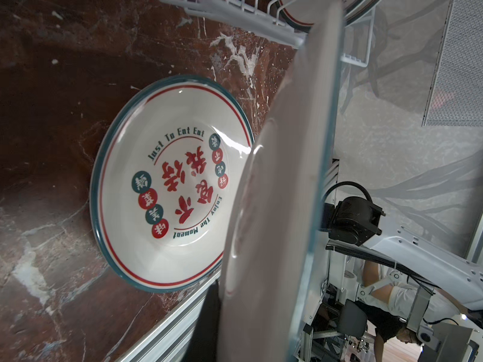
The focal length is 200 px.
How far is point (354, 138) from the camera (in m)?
0.681
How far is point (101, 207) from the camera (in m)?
0.141
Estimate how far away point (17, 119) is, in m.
0.120
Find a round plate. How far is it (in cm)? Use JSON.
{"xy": [175, 147], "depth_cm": 19.3}
